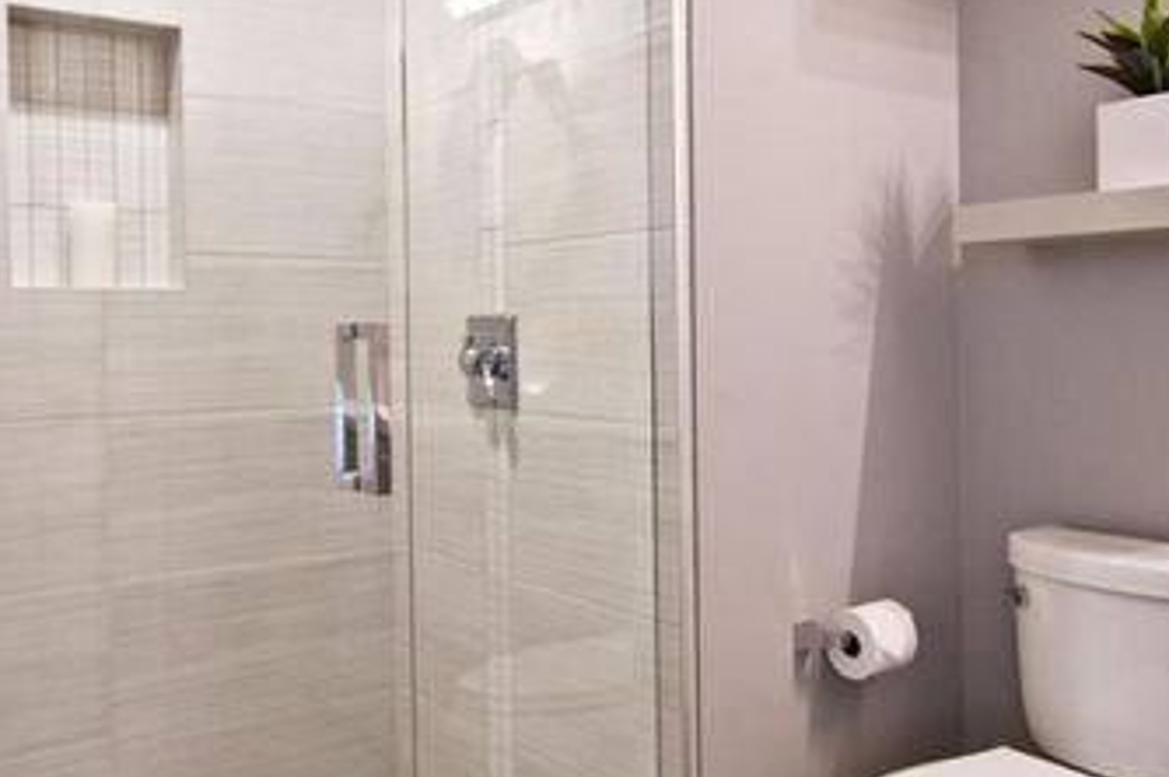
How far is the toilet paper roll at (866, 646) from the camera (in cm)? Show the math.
Edges: (826, 641), (919, 641)
Real span ≈ 15.2 cm
Apparent span = 919 - 826 = 93 px
Focal length ≈ 1250 px
Depth = focal length · real span / apparent span = 1250 · 15.2 / 93 = 204.3 cm
